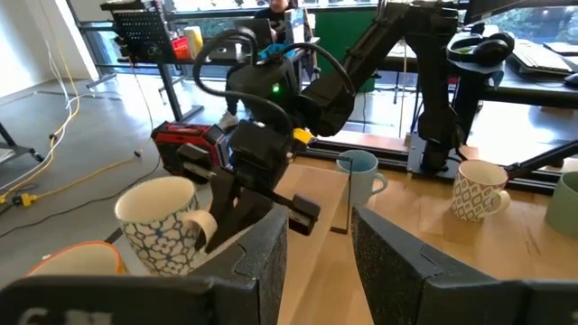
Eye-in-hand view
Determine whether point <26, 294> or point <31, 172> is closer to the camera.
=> Going with point <26, 294>.
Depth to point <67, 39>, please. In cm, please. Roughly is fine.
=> Approximately 427 cm.
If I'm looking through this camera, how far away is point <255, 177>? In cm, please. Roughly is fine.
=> It's 34 cm away.
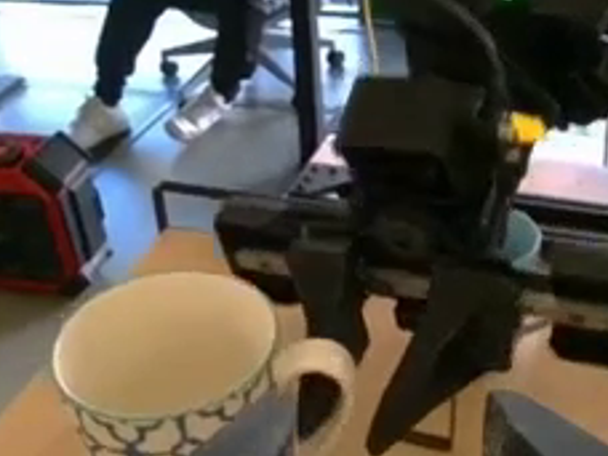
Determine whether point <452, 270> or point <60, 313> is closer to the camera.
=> Going with point <452, 270>.
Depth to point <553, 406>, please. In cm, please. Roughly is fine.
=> Approximately 62 cm.
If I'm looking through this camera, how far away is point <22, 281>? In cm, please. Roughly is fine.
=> It's 227 cm away.
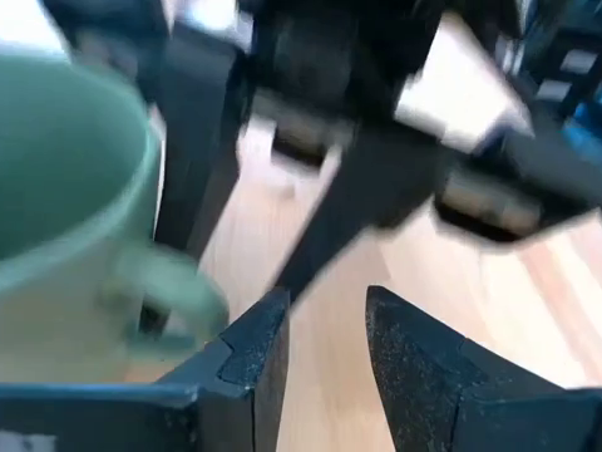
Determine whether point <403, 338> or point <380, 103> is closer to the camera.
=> Going with point <403, 338>.
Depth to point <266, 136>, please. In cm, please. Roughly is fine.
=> Approximately 28 cm.
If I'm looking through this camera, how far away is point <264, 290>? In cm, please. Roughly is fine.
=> It's 20 cm away.
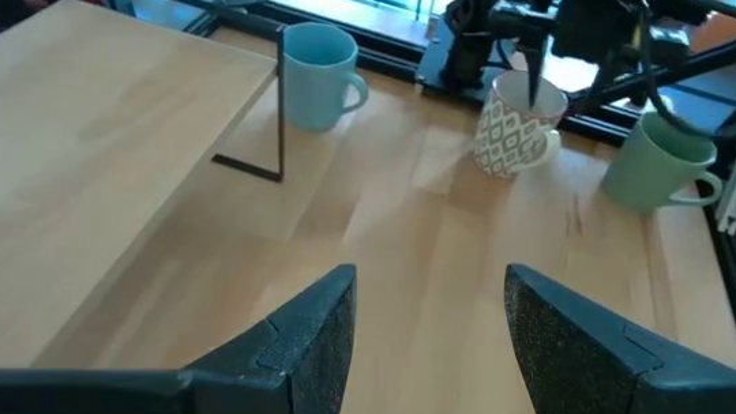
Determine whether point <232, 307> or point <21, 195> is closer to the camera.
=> Going with point <21, 195>.
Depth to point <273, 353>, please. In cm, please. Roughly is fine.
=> Approximately 6 cm.
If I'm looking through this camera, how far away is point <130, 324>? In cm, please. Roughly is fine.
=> It's 37 cm away.
